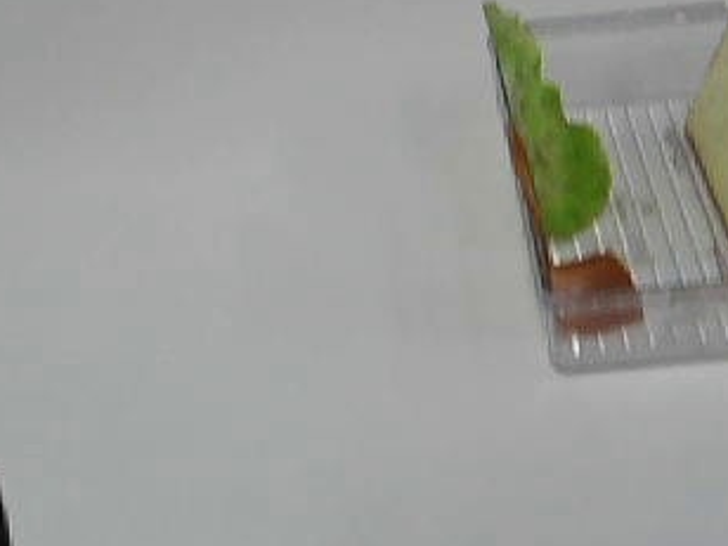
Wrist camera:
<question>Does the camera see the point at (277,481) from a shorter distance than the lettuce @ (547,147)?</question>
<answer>yes</answer>
